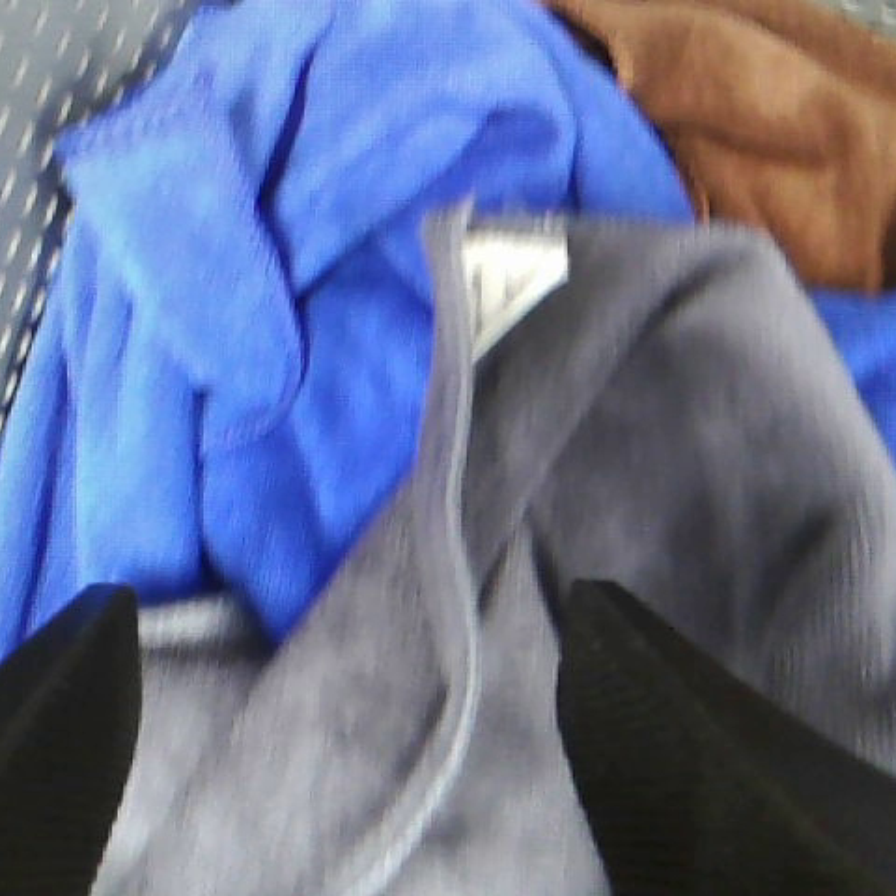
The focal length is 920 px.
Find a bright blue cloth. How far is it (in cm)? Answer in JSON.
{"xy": [260, 282], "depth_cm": 19.6}
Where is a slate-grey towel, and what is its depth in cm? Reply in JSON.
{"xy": [630, 542], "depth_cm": 19.8}
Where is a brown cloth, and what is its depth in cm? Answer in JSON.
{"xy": [781, 112], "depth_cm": 23.8}
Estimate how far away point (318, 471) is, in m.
0.208
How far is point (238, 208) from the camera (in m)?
0.188
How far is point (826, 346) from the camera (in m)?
0.174
